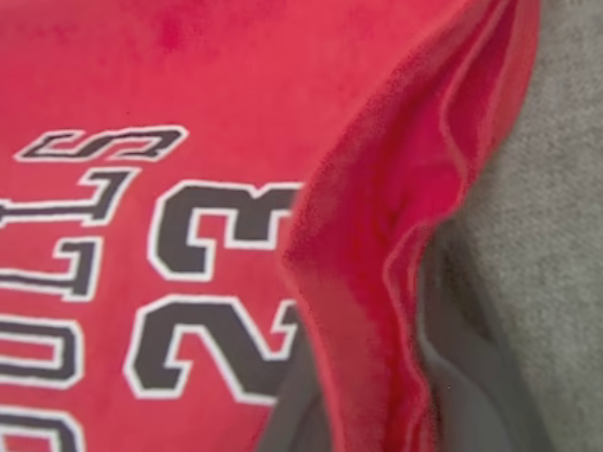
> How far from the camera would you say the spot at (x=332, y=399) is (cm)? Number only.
7.2
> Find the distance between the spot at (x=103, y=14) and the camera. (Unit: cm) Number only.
13.1
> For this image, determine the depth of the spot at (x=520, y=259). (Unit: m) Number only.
0.094
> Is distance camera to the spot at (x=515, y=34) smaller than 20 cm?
Yes
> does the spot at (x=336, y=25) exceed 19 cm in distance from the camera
No
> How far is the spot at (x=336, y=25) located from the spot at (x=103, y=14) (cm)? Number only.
4.4
